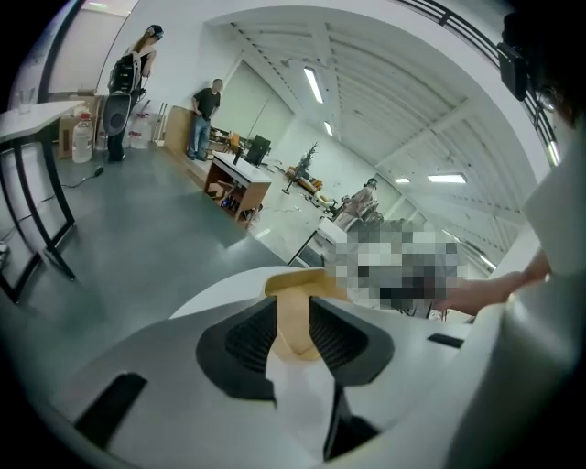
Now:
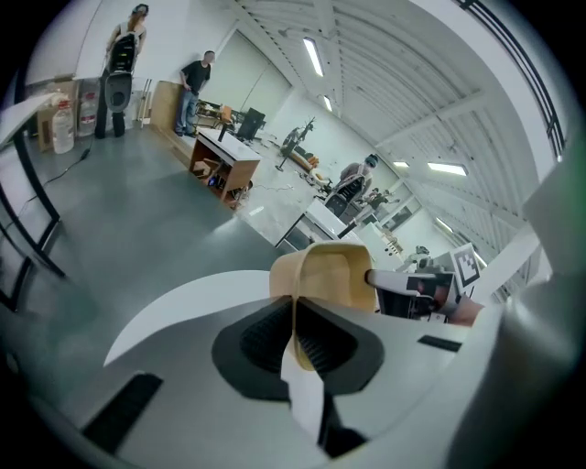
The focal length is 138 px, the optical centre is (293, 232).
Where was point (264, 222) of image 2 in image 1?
[274, 241]
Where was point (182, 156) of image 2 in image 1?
[196, 178]
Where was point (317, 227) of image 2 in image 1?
[329, 243]
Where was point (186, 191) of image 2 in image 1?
[201, 210]
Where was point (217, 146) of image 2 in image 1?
[232, 168]
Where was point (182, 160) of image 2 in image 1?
[197, 182]
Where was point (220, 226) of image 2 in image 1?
[233, 244]
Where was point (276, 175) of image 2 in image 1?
[283, 198]
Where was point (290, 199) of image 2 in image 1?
[298, 220]
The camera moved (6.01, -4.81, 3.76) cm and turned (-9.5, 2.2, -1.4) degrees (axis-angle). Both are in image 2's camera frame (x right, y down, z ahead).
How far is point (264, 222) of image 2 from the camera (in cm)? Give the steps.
Same point in image 1: (274, 241)
Lens distortion: small
Corrected for the turn = (274, 241) rotated by (9.5, -2.2, 1.4) degrees = (269, 218)
Parallax in x = 269 − 264 = 5 px, too small to triangulate
Estimated depth ≈ 191.6 cm
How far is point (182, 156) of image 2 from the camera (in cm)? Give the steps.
Same point in image 1: (196, 178)
Lens distortion: too large to triangulate
Estimated depth ≈ 144.1 cm
